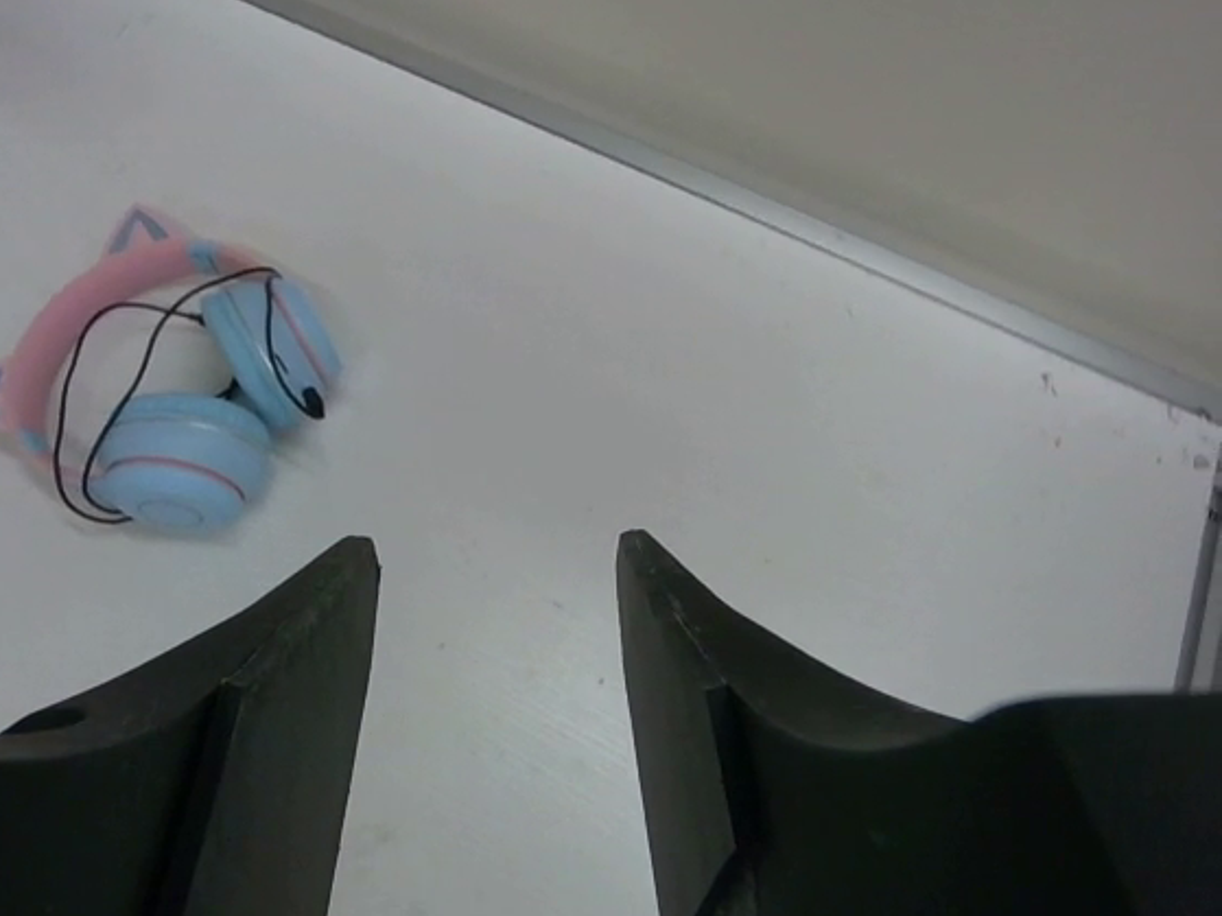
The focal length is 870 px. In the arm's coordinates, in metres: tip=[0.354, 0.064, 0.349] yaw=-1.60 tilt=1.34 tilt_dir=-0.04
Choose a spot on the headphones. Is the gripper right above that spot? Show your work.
Headphones: at (180, 460)
Where the gripper would land: (487, 761)
Error right in the picture ≈ -0.154 m
Error up in the picture ≈ 0.133 m
Picture right, in the arm's axes = (cos(yaw), sin(yaw)) = (cos(-1.60), sin(-1.60)) = (-0.029, -1.000)
Picture up, in the arm's axes = (-sin(yaw), cos(yaw)) = (1.000, -0.029)
Move = error right × picture right + error up × picture up = -0.154 × (-0.029, -1.000) + 0.133 × (1.000, -0.029) = (0.137, 0.150) m
New position = tip + move = (0.354, 0.064) + (0.137, 0.150) = (0.491, 0.214) m
Length of the move = √(0.137² + 0.150²) = 0.203 m
Lined up (within 0.02 m)? 0.203 ≥ 0.02, so no
